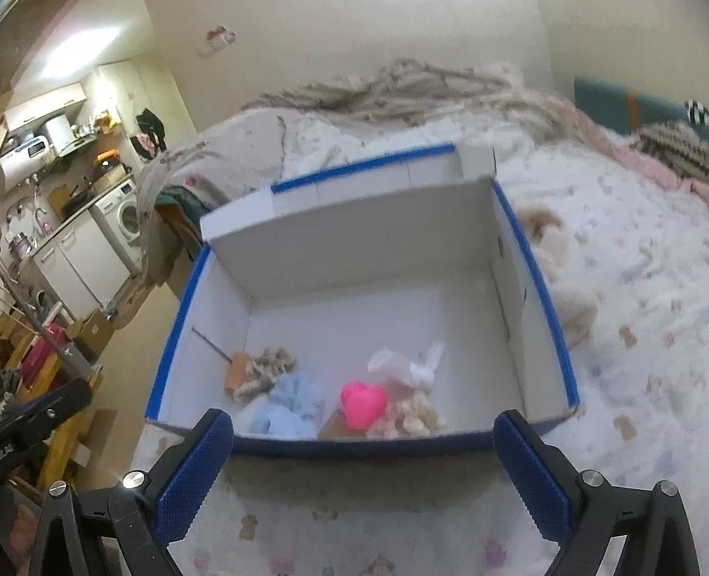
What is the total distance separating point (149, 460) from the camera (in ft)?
0.985

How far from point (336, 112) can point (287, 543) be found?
1.659 meters

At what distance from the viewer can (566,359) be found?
15.5 cm

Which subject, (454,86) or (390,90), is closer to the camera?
(454,86)

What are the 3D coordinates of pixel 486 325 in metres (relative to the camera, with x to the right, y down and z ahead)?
(0.140, 0.037, 0.312)

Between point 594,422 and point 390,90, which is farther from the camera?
point 390,90

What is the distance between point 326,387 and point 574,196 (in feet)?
2.006

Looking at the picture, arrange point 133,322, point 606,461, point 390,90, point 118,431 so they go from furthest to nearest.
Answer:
1. point 133,322
2. point 390,90
3. point 118,431
4. point 606,461

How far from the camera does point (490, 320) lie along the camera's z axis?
1.028 ft

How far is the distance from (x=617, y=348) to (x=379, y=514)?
299mm

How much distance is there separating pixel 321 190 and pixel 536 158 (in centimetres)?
63.8

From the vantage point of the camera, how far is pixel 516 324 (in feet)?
0.893

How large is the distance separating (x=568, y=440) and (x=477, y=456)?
3.47 inches

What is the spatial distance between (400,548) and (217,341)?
29.3 centimetres

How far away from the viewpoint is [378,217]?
0.326 meters

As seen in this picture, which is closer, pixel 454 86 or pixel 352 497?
pixel 352 497

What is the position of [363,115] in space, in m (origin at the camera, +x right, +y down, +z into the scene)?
(0.037, -0.810, 1.312)

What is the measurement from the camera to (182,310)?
11.73 inches

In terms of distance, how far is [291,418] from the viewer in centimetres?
26.2

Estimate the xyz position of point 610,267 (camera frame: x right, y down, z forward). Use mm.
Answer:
(356, -41, 332)

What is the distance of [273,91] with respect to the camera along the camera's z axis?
1442 millimetres

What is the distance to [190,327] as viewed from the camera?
301mm

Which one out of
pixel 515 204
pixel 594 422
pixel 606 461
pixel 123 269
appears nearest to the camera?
pixel 606 461
